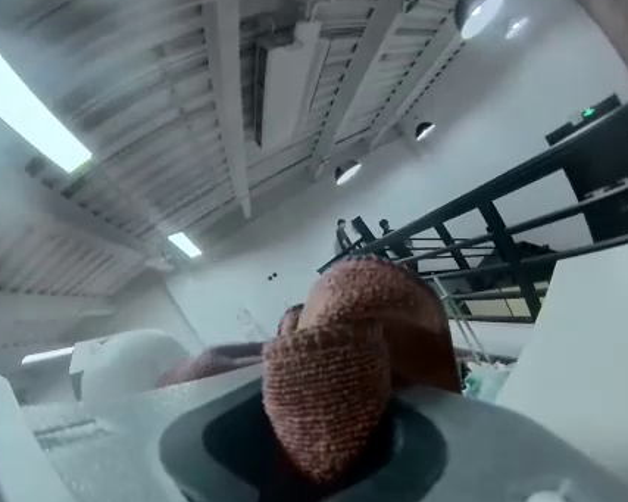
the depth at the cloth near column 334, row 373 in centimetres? Roughly 6 centimeters.
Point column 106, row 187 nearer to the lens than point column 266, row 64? No.
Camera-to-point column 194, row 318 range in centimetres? Roughly 403 centimeters.
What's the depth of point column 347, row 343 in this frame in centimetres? Roughly 6 centimeters.
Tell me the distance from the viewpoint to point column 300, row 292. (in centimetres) Roughly 464 centimeters.
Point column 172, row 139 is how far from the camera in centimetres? Roughly 192 centimeters.
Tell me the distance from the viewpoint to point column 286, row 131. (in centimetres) Roughly 262 centimeters.
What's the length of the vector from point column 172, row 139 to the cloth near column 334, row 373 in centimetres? Roughly 264 centimeters.
